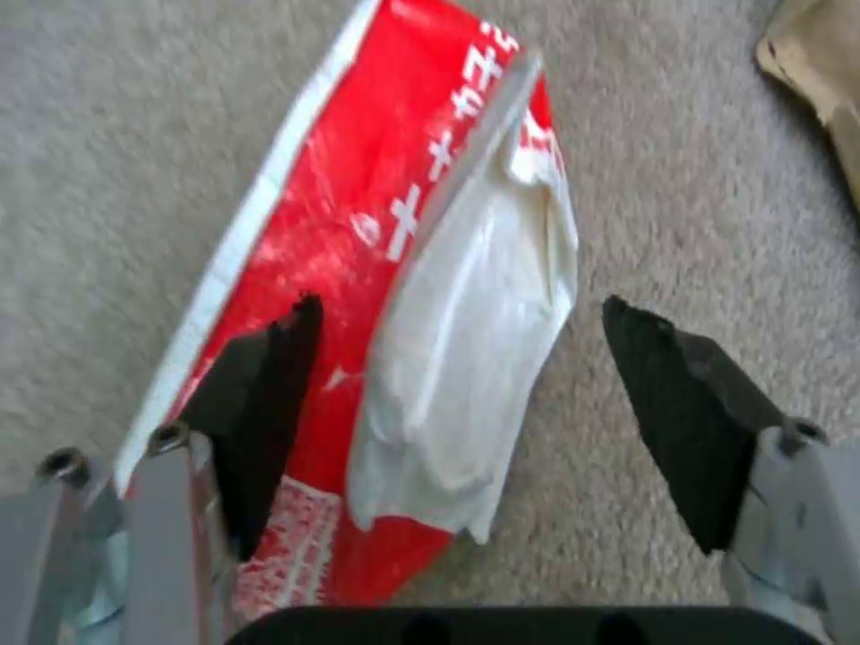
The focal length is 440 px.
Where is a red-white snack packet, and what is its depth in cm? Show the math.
Pixel: (372, 149)
Edge pixels: (218, 247), (527, 397)
Size in the image = sqrt((527 - 218)^2 + (397 - 247)^2) = 343 px
Real size ≈ 9.6 cm
Depth = focal length * real size / size in the image = 440 * 9.6 / 343 = 12.3 cm
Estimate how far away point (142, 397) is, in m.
0.125
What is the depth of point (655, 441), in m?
0.112
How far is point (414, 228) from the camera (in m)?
0.131
